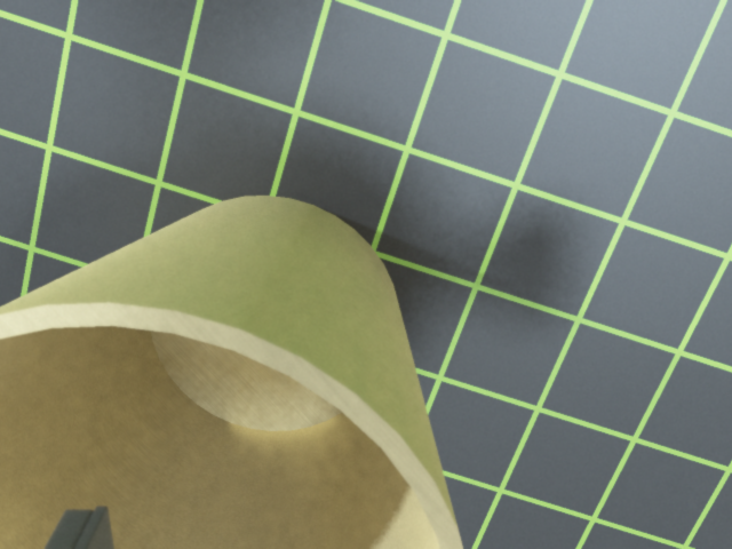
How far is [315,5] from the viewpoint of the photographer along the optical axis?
177mm

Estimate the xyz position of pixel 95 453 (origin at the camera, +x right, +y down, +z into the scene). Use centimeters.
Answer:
(-5.7, 3.8, 17.7)

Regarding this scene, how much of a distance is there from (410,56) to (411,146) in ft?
0.065

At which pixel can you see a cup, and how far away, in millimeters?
(183, 400), 208 millimeters

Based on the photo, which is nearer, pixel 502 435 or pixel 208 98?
pixel 208 98

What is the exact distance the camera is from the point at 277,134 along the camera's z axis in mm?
188

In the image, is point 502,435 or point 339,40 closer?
point 339,40

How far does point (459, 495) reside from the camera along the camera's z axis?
22.0cm

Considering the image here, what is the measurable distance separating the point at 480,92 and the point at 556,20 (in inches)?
0.85

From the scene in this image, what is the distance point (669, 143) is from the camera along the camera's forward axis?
182 mm

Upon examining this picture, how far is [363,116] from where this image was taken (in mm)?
185

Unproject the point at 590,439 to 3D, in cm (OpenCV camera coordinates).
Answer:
(5.7, 4.2, 21.0)

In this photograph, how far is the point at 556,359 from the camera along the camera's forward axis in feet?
0.666

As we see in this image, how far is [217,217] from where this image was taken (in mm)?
163

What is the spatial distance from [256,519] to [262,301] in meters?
0.090

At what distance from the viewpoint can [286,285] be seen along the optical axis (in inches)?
4.90

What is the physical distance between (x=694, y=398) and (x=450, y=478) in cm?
6.5
